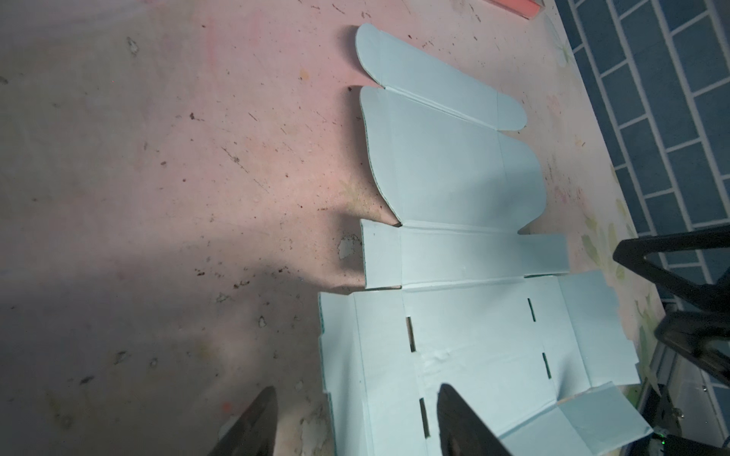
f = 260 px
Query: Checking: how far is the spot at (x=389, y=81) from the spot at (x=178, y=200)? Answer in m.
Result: About 0.168 m.
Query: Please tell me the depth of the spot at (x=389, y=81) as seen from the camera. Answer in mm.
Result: About 199 mm.
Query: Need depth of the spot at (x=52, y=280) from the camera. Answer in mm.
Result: About 95 mm.
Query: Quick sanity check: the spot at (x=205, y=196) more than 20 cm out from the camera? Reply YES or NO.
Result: NO.
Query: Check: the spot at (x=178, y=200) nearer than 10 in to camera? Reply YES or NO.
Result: YES.
